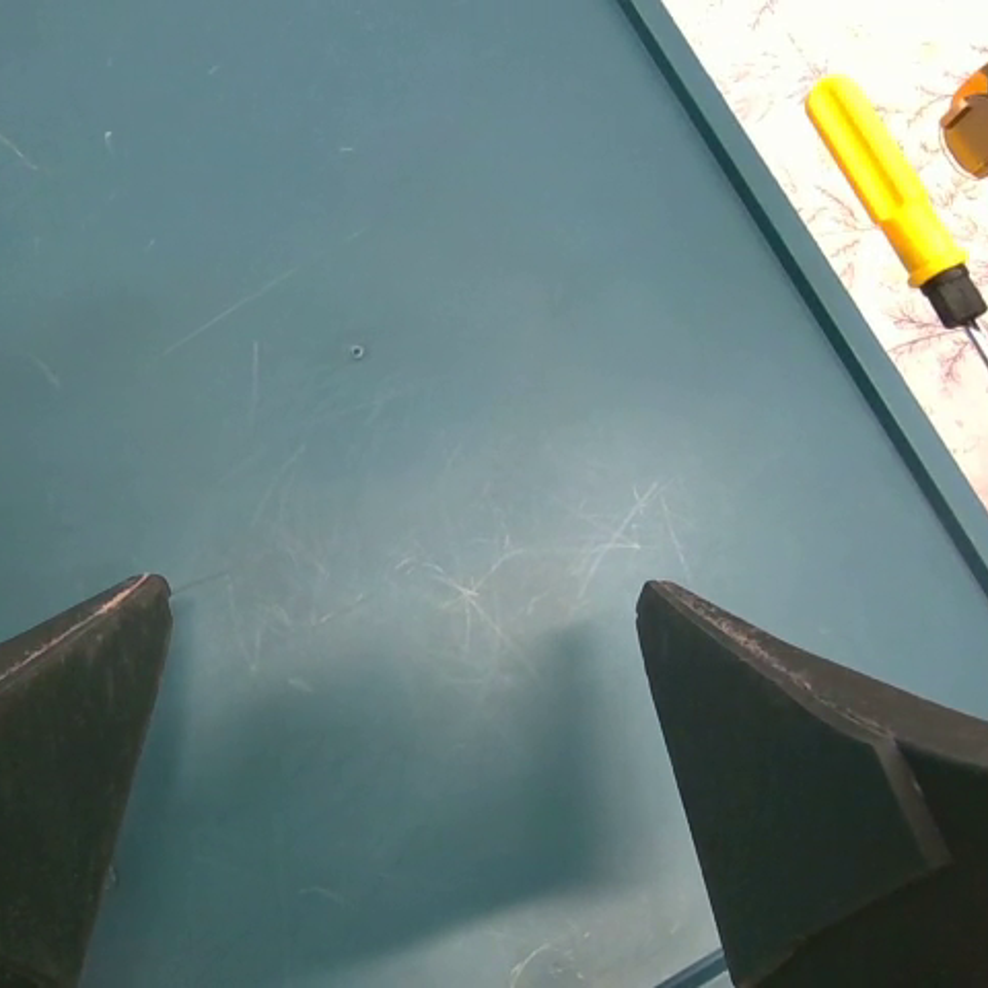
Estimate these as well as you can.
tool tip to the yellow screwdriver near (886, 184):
23.8 cm
